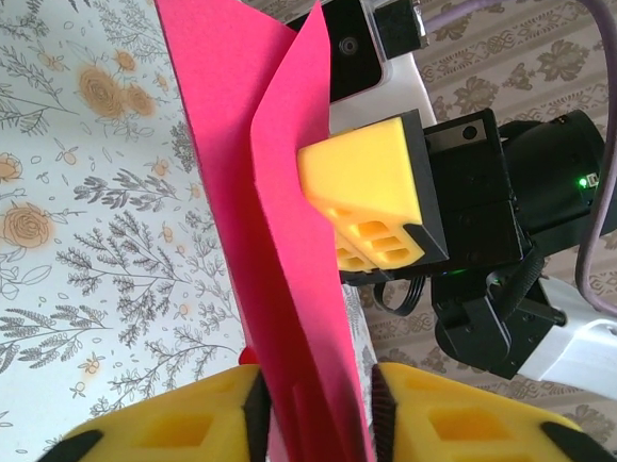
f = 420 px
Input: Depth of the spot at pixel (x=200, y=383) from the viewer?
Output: 80 mm
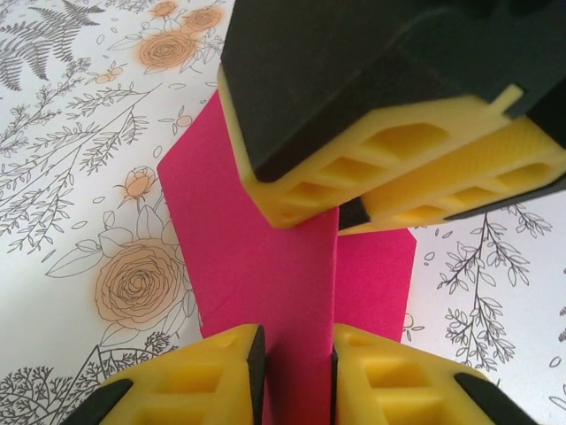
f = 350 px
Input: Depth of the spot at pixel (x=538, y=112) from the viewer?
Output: 59 mm
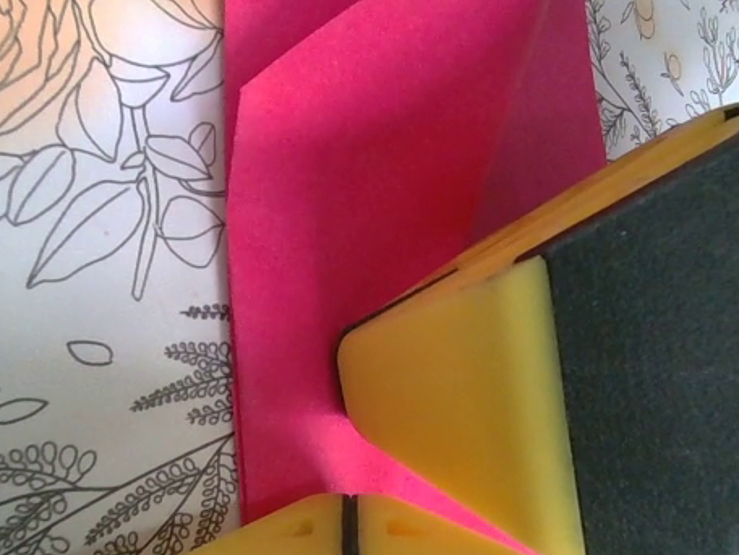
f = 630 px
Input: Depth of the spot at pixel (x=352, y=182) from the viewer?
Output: 101 mm
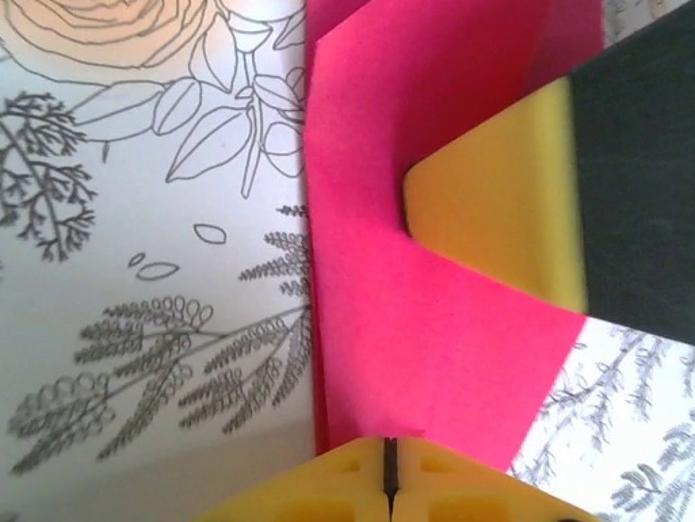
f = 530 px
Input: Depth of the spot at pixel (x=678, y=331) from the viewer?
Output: 72 mm
